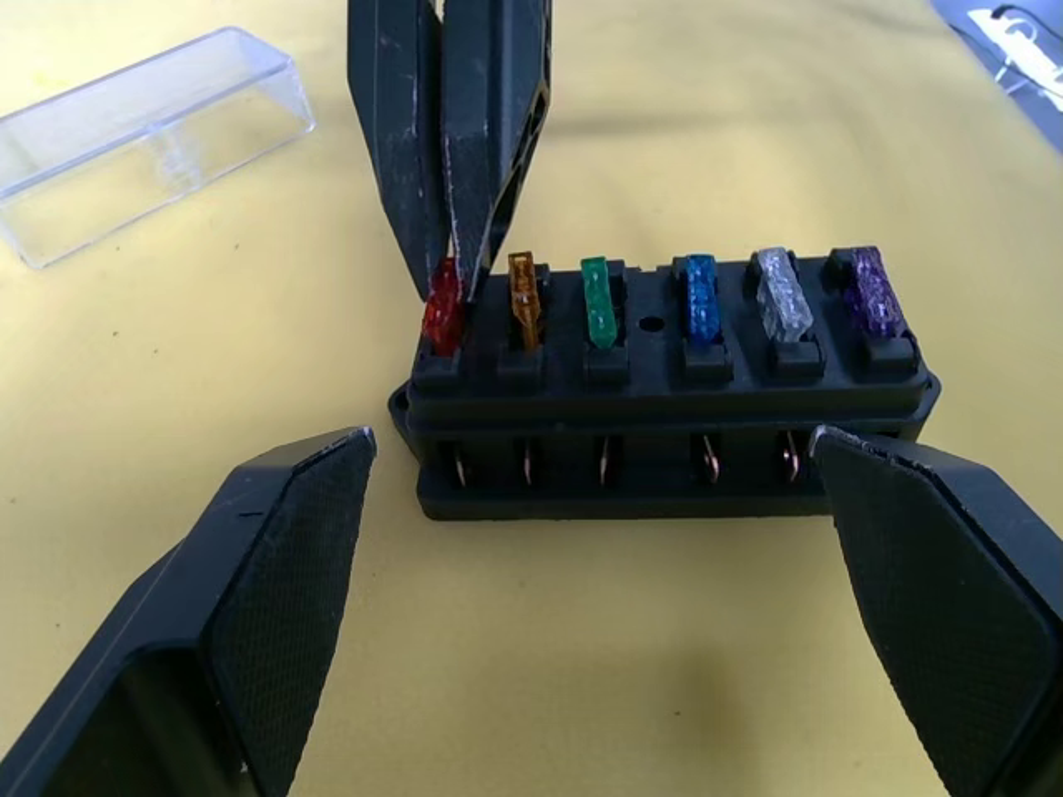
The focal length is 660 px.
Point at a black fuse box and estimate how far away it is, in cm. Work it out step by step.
Location: (655, 424)
Edges: (389, 404), (931, 376)
Apparent size = √((931 - 389)² + (404 - 376)²) = 543 px
Physical size ≈ 10.4 cm
Depth = focal length · physical size / apparent size = 660 · 10.4 / 543 = 12.6 cm
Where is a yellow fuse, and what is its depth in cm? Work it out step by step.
Location: (522, 264)
Edges: (520, 252), (530, 350)
Apparent size = √((530 - 520)² + (350 - 252)²) = 99 px
Physical size ≈ 1.8 cm
Depth = focal length · physical size / apparent size = 660 · 1.8 / 99 = 12.0 cm
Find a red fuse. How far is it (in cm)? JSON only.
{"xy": [444, 311], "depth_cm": 11.8}
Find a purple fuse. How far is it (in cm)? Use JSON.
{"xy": [872, 303], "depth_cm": 11.5}
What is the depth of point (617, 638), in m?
0.115
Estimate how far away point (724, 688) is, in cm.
10.7
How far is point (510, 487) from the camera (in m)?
0.128
